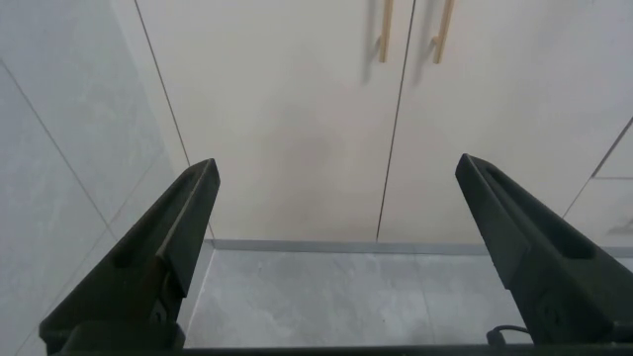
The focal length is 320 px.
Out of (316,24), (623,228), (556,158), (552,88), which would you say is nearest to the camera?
(316,24)

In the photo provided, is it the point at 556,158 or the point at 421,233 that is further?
the point at 421,233

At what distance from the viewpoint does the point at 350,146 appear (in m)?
0.57

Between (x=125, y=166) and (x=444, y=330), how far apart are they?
0.70m

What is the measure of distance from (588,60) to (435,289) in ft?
1.78

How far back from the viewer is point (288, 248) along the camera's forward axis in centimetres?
81.4

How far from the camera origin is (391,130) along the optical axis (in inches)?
21.71

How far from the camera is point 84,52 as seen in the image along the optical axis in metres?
0.37

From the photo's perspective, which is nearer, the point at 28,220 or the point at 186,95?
the point at 28,220

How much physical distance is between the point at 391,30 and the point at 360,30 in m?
0.04

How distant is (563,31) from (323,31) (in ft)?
1.11

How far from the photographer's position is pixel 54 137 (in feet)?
1.11

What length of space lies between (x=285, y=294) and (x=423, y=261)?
35.9 centimetres

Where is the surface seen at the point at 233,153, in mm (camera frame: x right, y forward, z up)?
(-147, 577, 49)

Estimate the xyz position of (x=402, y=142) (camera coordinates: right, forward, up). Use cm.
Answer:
(15.2, 57.0, 6.8)

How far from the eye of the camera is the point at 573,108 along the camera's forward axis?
533 mm

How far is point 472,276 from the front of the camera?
31.36 inches

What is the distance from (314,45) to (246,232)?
1.401 ft

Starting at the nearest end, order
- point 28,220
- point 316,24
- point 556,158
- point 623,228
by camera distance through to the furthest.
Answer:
point 28,220 → point 316,24 → point 556,158 → point 623,228

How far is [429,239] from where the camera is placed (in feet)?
2.45

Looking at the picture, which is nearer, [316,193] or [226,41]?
[226,41]

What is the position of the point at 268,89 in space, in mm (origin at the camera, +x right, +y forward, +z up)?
(-74, 501, 143)

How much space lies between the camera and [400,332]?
0.69 meters
